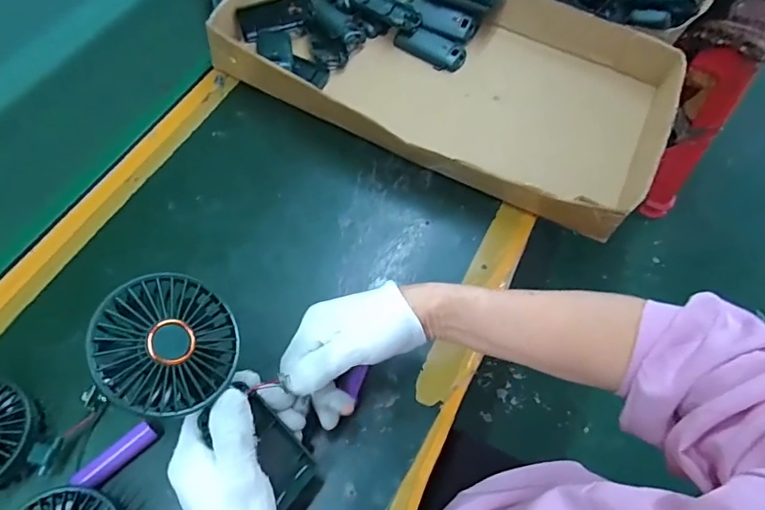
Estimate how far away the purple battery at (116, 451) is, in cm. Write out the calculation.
Edge pixels: (77, 487), (154, 425)
True size ≈ 7.9 cm
Size in the image = √((154 − 77)² + (487 − 425)²) = 99 px
Focal length ≈ 480 px
Depth = focal length × true size / size in the image = 480 × 7.9 / 99 = 38.3 cm
